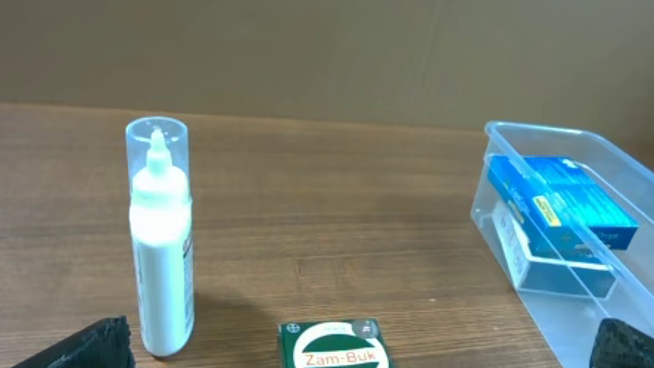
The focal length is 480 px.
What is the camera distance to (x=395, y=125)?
2.149ft

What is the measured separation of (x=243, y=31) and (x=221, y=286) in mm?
319

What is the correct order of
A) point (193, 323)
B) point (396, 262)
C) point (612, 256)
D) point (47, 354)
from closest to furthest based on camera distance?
point (47, 354)
point (612, 256)
point (193, 323)
point (396, 262)

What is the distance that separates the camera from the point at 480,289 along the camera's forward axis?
387 mm

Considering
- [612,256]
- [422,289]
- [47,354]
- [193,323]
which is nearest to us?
[47,354]

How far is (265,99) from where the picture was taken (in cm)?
60.4

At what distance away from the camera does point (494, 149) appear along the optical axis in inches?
16.92

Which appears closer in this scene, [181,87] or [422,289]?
[422,289]

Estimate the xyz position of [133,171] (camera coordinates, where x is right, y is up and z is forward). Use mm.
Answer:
(-97, 6, 248)

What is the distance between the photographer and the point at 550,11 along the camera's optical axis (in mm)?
597

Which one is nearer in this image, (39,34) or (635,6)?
(39,34)

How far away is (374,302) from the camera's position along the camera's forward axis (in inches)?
14.15

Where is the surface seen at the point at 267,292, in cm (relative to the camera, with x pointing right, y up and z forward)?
(-4.3, -7.9, 35.6)

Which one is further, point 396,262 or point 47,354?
point 396,262

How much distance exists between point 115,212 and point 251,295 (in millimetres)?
148

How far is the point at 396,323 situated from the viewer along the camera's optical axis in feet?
1.13

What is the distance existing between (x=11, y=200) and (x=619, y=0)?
72.7 centimetres

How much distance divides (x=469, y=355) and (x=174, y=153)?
23.4 cm

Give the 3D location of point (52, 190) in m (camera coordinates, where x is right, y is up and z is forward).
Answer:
(-0.234, -0.005, 0.428)

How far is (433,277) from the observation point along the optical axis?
0.39 metres

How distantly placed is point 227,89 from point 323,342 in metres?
0.38

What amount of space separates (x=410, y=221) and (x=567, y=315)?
0.17m

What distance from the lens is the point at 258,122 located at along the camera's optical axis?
0.60 m
